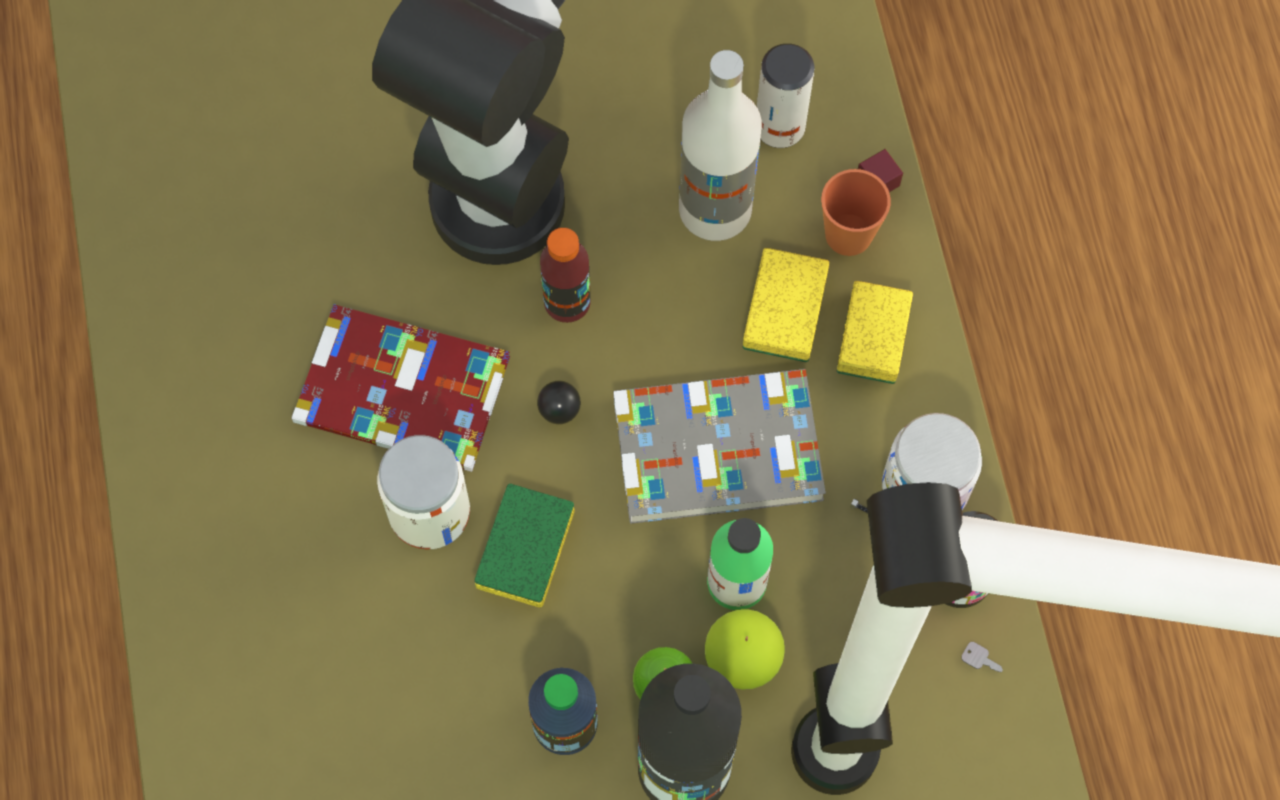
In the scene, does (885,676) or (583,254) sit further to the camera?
(583,254)

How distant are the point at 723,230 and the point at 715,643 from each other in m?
0.445

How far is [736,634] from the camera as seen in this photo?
2.083 meters

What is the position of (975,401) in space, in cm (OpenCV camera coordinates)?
(33.8, 0.2, 223.9)

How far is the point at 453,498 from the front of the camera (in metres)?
2.091

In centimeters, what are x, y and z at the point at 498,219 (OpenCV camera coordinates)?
(-14.3, -18.3, 225.4)

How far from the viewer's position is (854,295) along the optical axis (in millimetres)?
2248

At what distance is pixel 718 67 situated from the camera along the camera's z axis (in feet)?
6.665

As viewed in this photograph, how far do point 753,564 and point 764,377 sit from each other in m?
0.246

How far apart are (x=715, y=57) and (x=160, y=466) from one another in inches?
27.08

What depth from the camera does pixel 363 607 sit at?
7.094 feet

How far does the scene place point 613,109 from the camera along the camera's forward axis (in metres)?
2.354

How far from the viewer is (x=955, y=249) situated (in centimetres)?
322.7

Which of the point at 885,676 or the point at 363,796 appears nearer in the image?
the point at 885,676

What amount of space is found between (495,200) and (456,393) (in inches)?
7.98

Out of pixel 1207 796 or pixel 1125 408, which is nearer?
pixel 1207 796

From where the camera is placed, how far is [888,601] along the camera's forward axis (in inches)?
58.16
